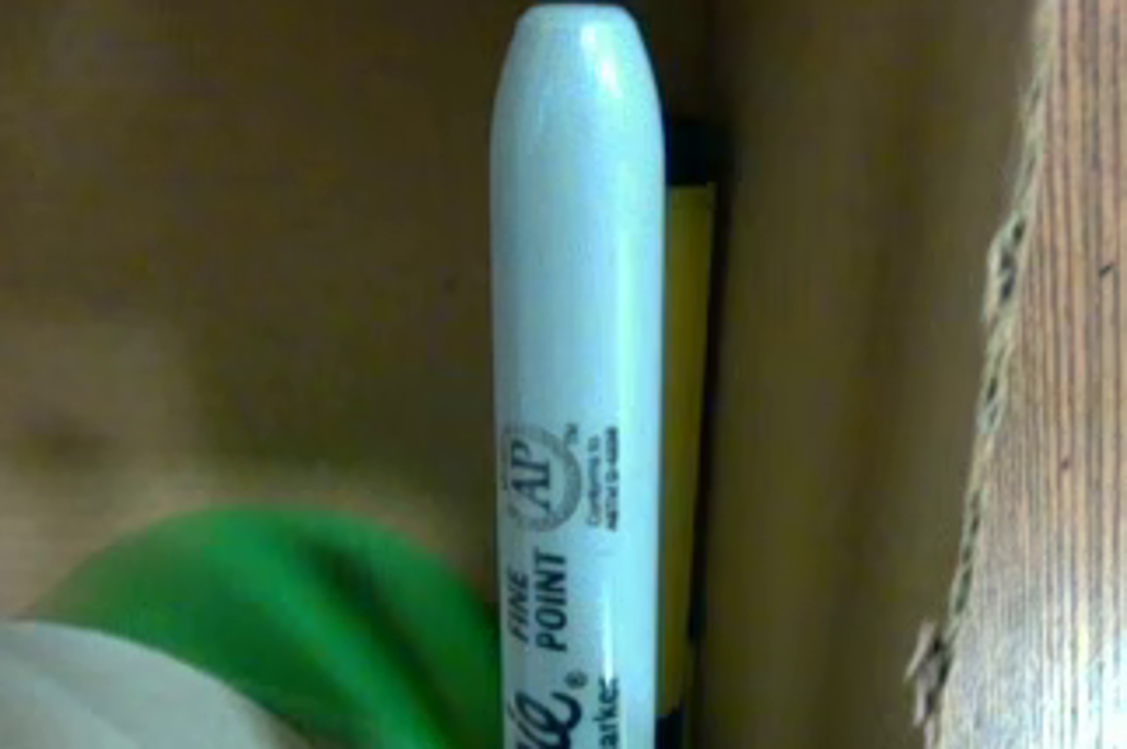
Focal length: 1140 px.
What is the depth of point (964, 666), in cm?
18.9
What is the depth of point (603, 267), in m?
0.075
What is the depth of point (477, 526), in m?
0.175
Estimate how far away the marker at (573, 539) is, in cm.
7.9
